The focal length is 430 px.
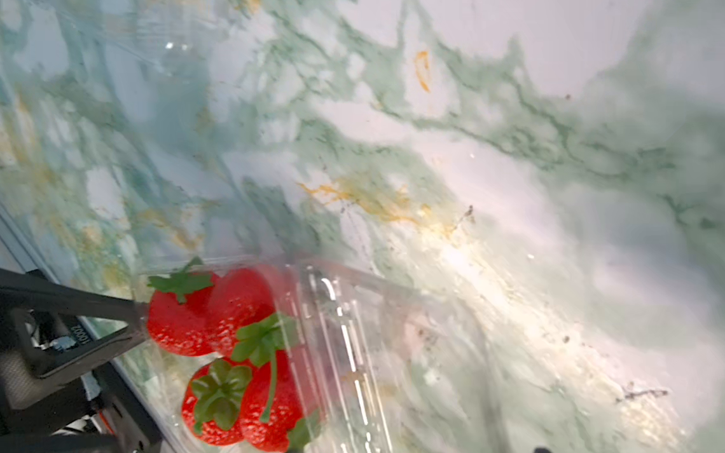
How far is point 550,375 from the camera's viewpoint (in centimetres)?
13.3

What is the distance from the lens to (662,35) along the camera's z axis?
0.317ft

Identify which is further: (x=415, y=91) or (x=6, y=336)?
(x=6, y=336)

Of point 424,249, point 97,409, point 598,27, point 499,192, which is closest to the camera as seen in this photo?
point 598,27

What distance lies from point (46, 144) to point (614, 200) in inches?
14.05

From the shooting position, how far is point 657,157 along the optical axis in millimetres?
103

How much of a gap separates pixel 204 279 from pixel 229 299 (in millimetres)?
21

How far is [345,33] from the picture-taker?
0.150 meters

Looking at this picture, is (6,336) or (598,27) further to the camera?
(6,336)

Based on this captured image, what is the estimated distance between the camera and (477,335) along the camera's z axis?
0.478 ft

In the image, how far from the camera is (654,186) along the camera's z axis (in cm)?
10.4

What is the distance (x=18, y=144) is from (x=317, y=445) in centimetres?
31.6

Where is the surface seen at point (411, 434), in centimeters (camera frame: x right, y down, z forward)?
(2.1, 8.1, 17.5)

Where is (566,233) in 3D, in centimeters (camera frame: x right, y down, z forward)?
(6.1, 0.2, 12.0)

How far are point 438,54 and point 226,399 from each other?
158mm

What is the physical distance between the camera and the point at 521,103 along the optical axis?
0.393ft

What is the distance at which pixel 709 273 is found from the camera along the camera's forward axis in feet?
0.332

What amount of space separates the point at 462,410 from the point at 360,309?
0.053 m

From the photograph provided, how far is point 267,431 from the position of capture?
0.180 metres

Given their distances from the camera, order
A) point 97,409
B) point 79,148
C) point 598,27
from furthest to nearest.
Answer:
point 97,409
point 79,148
point 598,27

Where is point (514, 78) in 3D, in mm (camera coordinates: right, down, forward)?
(44, -40, 119)

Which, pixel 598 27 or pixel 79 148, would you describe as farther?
pixel 79 148

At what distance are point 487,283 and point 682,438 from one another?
2.70 inches
